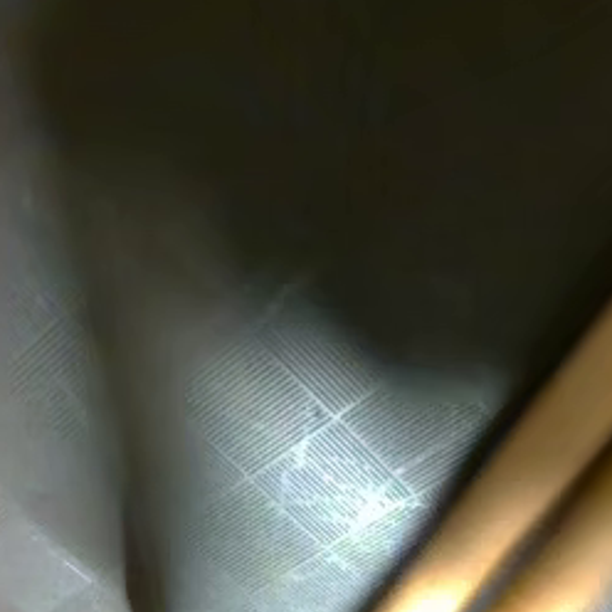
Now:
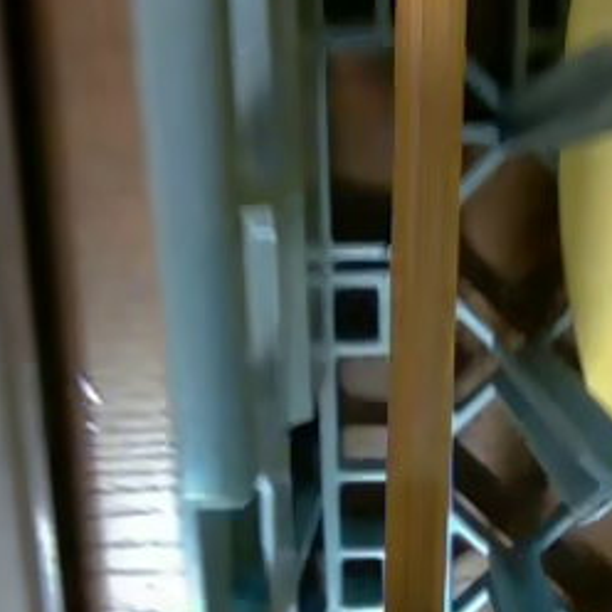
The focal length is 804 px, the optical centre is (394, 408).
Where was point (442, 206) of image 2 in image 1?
moved
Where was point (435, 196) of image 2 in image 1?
moved
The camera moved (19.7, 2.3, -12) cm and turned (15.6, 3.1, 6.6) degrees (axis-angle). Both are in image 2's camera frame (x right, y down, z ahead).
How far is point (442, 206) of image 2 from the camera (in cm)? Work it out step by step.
Match in image 1: it moved, so can't triangulate
Estimated depth ≈ 8.3 cm
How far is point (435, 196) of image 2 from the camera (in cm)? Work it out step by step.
Match in image 1: it moved, so can't triangulate
Estimated depth ≈ 8.3 cm
